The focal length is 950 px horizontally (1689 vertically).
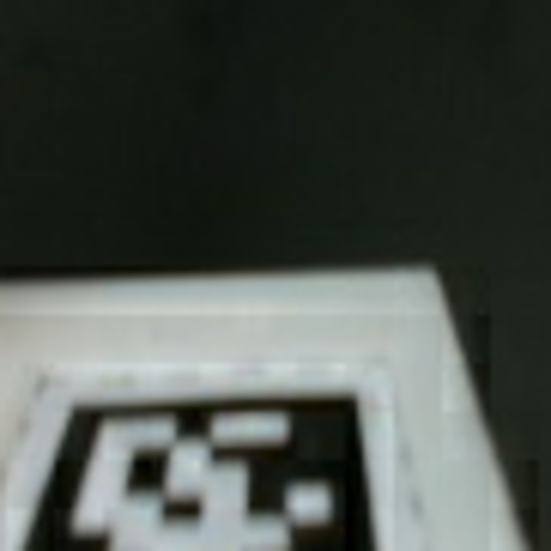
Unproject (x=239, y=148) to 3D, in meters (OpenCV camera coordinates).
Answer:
(-0.005, -0.010, 0.130)

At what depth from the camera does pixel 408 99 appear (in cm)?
12.9

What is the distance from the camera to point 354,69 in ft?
0.420

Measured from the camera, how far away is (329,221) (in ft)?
0.431

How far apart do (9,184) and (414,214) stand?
0.181 ft

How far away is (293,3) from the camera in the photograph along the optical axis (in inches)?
4.98

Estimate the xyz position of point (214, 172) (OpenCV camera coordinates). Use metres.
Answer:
(-0.008, -0.008, 0.130)

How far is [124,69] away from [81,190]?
11mm

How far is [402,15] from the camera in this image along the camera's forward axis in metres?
0.127

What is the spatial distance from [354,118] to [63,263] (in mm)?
41

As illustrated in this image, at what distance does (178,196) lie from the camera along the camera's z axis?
0.131 m

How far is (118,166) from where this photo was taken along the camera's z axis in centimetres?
13.0

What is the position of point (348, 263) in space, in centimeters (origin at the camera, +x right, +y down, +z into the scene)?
(1.0, -0.1, 13.2)

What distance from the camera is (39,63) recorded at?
128mm

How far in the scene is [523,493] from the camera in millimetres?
138

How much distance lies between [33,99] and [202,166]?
2.3cm
